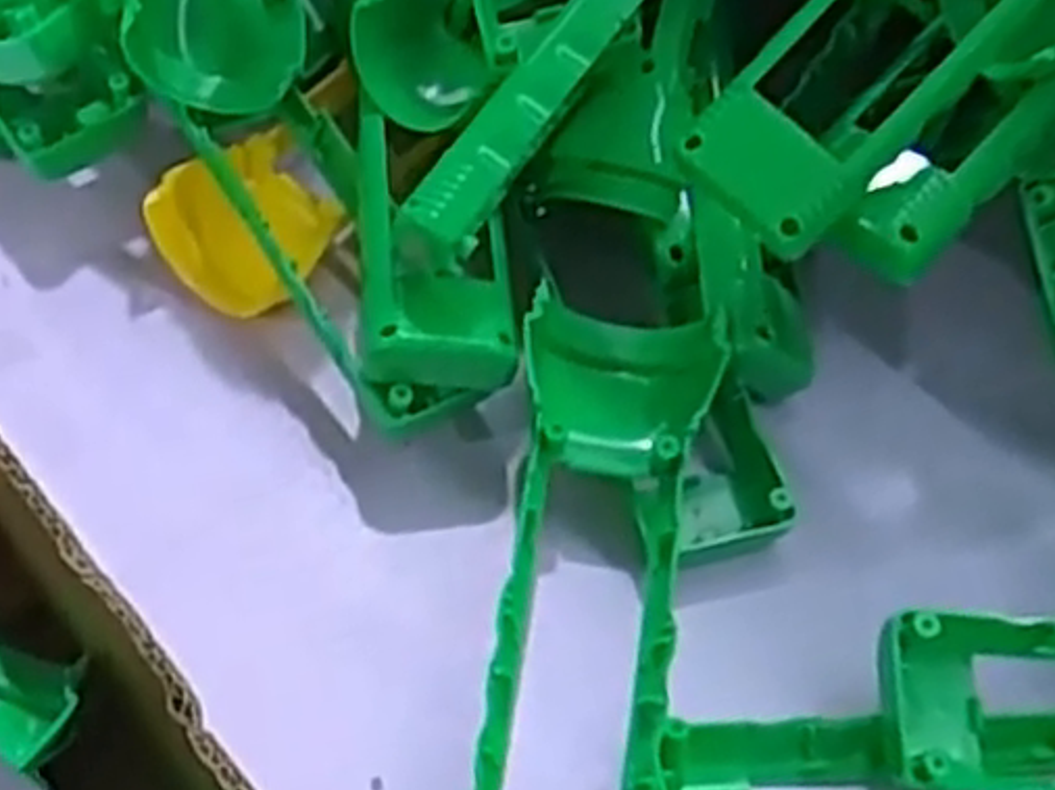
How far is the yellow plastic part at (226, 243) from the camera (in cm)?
42.8
